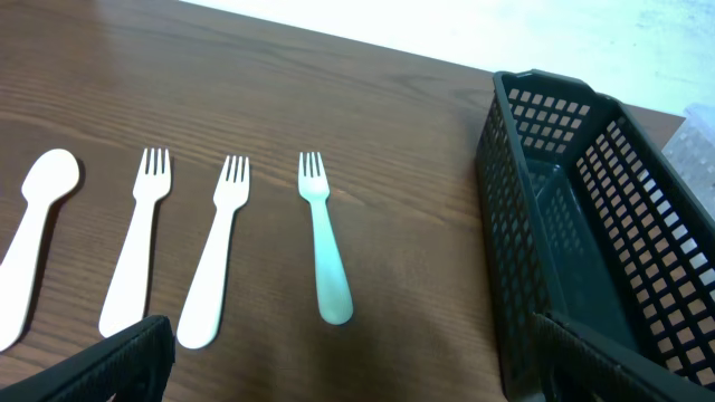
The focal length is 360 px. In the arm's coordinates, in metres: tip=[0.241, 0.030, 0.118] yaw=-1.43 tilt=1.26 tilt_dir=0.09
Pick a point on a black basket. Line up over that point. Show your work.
Black basket: at (599, 228)
Where the gripper would land: below the image
Gap right in the image ≈ 0.233 m
Gap up in the image ≈ 0.166 m
Image right, in the arm's axes = (cos(yaw), sin(yaw)) = (cos(-1.43), sin(-1.43)) = (0.140, -0.990)
Image up, in the arm's axes = (-sin(yaw), cos(yaw)) = (0.990, 0.140)
Move = gap right · image right + gap up · image up = 0.233 · (0.140, -0.990) + 0.166 · (0.990, 0.140) = (0.197, -0.207) m
New position = tip + move = (0.241, 0.030) + (0.197, -0.207) = (0.438, -0.177) m
Length of the move = √(0.197² + (-0.207)²) = 0.286 m
Lined up before the move (within 0.02 m)? 0.286 ≥ 0.02, so no
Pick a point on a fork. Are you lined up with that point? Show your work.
Fork: at (331, 279)
Where the gripper would land: below the image
Gap right in the image ≈ 0.002 m
Gap up in the image ≈ 0.099 m
Image right, in the arm's axes = (cos(yaw), sin(yaw)) = (cos(-1.43), sin(-1.43)) = (0.140, -0.990)
Image up, in the arm's axes = (-sin(yaw), cos(yaw)) = (0.990, 0.140)
Move = gap right · image right + gap up · image up = 0.002 · (0.140, -0.990) + 0.099 · (0.990, 0.140) = (0.098, 0.012) m
New position = tip + move = (0.241, 0.030) + (0.098, 0.012) = (0.339, 0.042) m
Length of the move = √(0.098² + 0.012²) = 0.099 m
Lined up (within 0.02 m)? 0.099 ≥ 0.02, so no
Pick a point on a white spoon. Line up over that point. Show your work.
White spoon: at (53, 176)
Where the gripper would land: below the image
Gap right in the image ≈ -0.215 m
Gap up in the image ≈ 0.163 m
Image right, in the arm's axes = (cos(yaw), sin(yaw)) = (cos(-1.43), sin(-1.43)) = (0.140, -0.990)
Image up, in the arm's axes = (-sin(yaw), cos(yaw)) = (0.990, 0.140)
Move = gap right · image right + gap up · image up = -0.215 · (0.140, -0.990) + 0.163 · (0.990, 0.140) = (0.131, 0.236) m
New position = tip + move = (0.241, 0.030) + (0.131, 0.236) = (0.372, 0.266) m
Length of the move = √(0.131² + 0.236²) = 0.270 m
Lined up before the move (within 0.02 m)? 0.270 ≥ 0.02, so no
